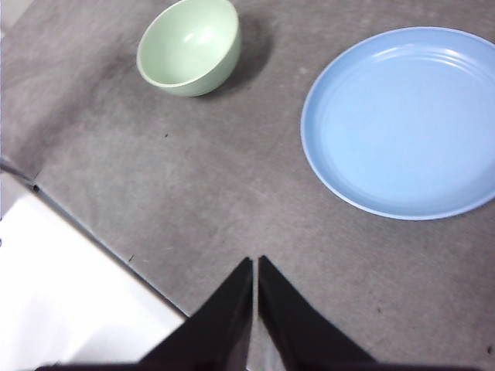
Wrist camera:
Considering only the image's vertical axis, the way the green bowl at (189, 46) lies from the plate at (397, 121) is up.
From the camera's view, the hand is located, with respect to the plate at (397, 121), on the left.
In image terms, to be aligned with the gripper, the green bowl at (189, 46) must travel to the right.
